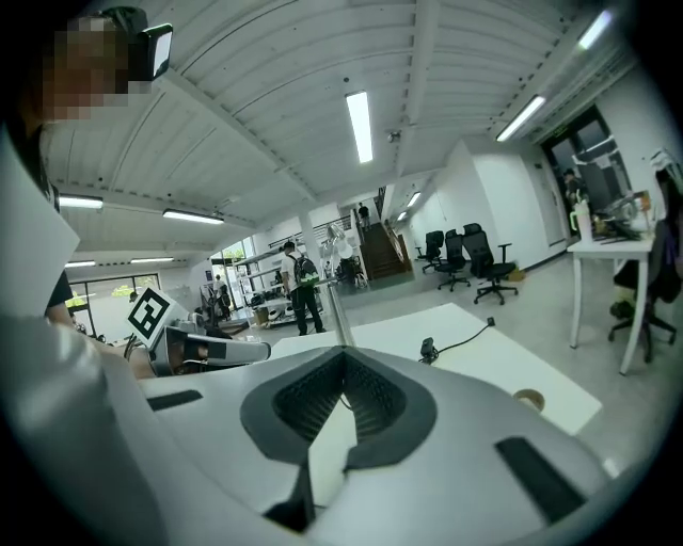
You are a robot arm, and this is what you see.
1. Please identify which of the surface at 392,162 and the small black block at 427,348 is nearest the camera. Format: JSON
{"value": "small black block at 427,348"}
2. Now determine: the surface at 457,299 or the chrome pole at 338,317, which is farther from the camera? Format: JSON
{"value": "surface at 457,299"}
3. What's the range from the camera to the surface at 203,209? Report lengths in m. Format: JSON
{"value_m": 2.502}
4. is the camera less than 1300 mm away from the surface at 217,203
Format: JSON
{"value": false}
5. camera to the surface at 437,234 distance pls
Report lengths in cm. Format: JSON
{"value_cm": 397.6}
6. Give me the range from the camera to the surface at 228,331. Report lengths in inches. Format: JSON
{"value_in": 142.6}
